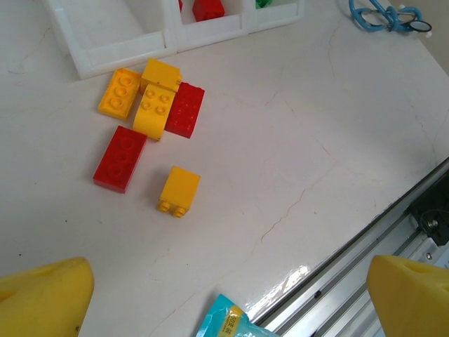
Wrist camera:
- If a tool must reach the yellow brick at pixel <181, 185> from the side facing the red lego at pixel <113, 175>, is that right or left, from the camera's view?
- left
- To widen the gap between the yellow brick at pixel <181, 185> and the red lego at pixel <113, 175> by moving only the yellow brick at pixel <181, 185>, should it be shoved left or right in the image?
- right
